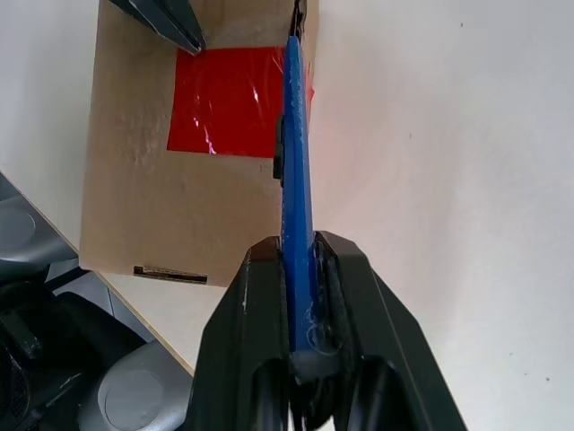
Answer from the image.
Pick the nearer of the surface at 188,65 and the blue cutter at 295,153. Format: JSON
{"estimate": "blue cutter at 295,153"}
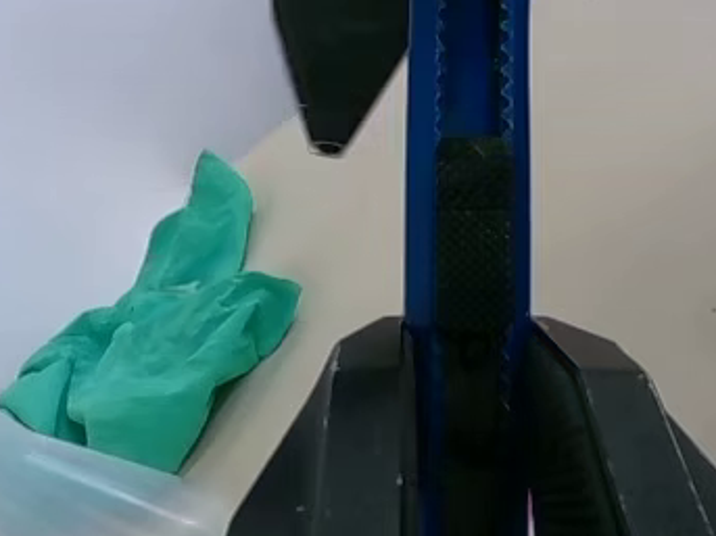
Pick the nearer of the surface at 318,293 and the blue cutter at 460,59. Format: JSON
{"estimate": "blue cutter at 460,59"}
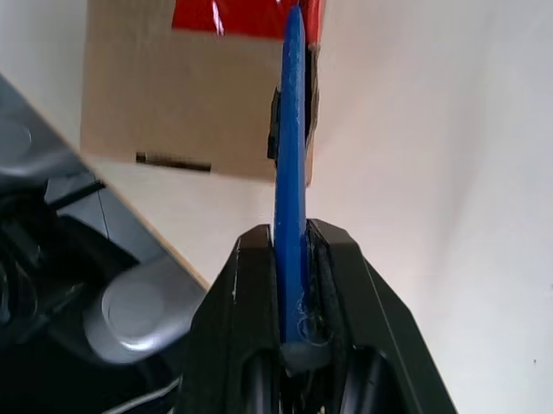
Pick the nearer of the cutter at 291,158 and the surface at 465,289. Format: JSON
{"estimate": "cutter at 291,158"}
